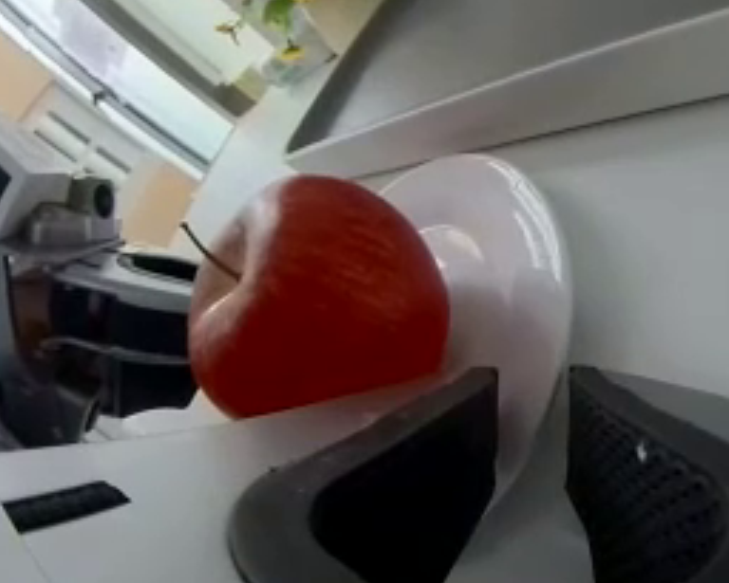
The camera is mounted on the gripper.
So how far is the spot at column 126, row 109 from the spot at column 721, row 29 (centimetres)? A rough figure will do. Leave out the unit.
252
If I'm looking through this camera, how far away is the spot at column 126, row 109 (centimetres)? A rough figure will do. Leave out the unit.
208
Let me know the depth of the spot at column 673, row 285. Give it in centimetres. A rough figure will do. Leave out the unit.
10
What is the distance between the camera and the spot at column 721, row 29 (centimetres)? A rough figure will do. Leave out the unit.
7
